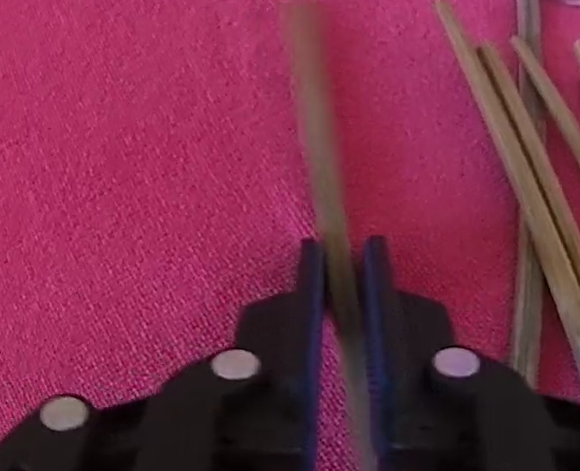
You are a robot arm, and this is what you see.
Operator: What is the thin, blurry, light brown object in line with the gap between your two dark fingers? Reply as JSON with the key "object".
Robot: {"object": "wooden stick"}
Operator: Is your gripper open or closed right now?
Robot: Slightly open
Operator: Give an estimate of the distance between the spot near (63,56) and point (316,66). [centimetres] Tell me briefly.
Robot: About 7.3 centimeters apart.
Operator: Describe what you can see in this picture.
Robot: A black two-fingered gripper is over a bright pink fabric surface, with a thin wooden stick in line with its fingers and several more sticks off to the right.
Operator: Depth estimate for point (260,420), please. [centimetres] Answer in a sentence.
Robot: I'd say 7.8 centimeters.
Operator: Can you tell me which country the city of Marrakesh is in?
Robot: Morocco
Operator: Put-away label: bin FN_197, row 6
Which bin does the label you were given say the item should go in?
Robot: FN_197
